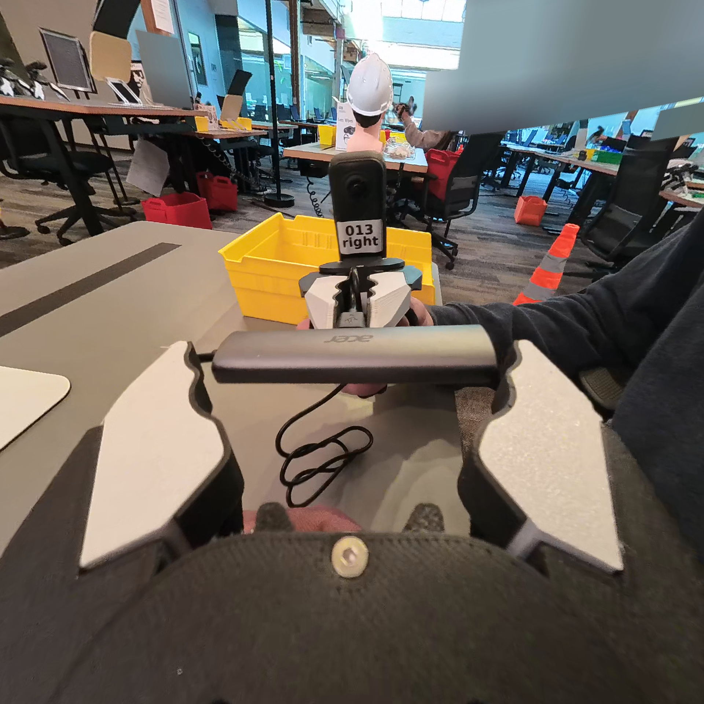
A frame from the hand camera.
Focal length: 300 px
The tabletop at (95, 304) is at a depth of 445 millimetres.
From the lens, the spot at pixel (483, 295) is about 2167 millimetres away.
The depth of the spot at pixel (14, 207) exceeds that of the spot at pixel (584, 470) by 2708 millimetres.
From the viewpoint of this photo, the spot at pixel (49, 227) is 2490 millimetres away.
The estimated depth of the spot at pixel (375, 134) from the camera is 1496 millimetres.
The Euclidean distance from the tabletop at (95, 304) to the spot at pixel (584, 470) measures 587 millimetres.
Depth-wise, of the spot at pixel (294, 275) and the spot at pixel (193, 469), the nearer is the spot at pixel (193, 469).
